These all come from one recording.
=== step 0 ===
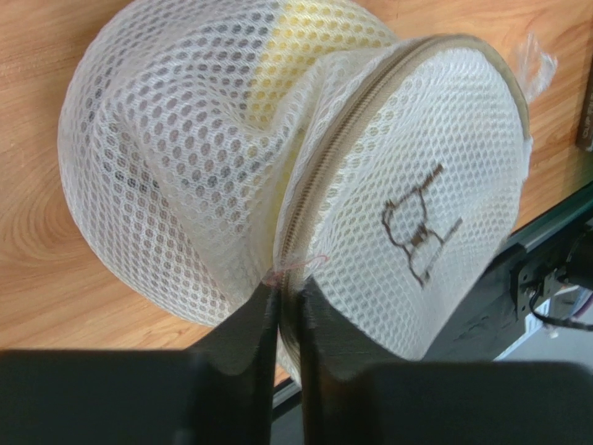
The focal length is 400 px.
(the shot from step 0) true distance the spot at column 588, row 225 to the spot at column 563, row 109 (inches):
5.7
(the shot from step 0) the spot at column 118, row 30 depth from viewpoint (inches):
5.7
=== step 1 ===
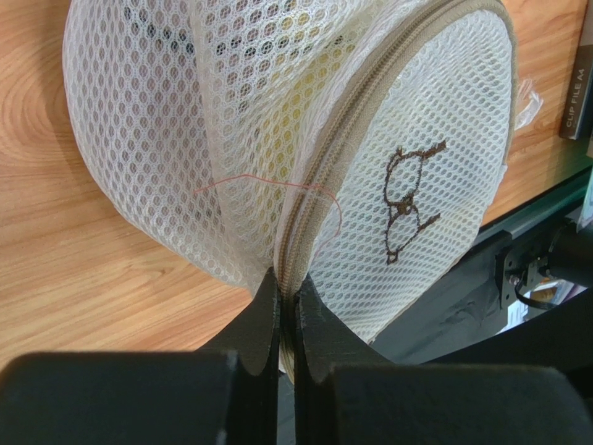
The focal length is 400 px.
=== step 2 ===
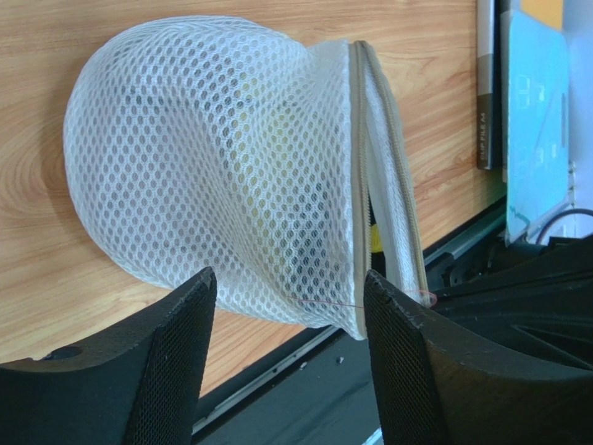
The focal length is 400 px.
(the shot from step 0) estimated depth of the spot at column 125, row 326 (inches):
8.4
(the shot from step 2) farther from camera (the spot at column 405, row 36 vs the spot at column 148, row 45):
spot at column 405, row 36
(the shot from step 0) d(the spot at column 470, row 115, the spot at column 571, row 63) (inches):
10.8
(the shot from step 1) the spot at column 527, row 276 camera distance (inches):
16.9
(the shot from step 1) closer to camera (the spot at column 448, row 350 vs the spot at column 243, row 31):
spot at column 243, row 31
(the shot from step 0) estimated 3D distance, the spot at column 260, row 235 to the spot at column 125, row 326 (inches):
4.9
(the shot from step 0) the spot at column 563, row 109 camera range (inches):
14.4
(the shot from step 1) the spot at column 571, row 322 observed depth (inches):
4.3
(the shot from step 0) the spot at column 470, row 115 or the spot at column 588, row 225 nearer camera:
spot at column 470, row 115
